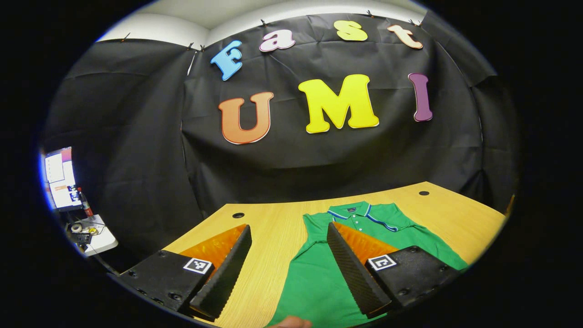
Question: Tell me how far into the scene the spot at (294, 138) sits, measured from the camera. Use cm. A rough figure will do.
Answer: 70 cm.

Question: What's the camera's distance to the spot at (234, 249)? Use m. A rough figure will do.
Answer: 0.09 m.

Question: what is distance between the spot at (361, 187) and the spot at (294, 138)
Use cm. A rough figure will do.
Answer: 46 cm.

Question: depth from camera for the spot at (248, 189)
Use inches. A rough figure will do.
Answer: 31 in.

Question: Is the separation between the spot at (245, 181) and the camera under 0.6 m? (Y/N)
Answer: N.

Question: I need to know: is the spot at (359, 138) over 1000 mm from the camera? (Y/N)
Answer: N.

